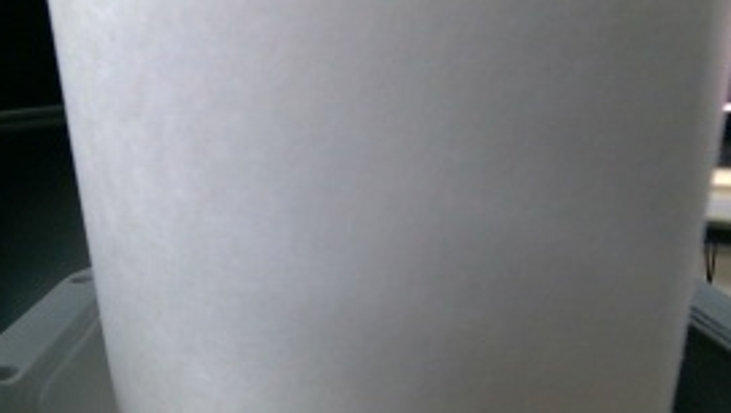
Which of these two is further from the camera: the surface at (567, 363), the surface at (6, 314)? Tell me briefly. The surface at (6, 314) is further.
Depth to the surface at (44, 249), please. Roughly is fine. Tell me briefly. Estimated at 119 cm.
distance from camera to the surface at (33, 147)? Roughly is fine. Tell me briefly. The depth is 117 cm.
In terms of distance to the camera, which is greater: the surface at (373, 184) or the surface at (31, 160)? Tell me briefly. The surface at (31, 160) is the more distant one.
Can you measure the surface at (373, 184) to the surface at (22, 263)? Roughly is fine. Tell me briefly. Just about 131 cm.
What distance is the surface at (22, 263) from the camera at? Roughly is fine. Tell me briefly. It's about 115 cm away.
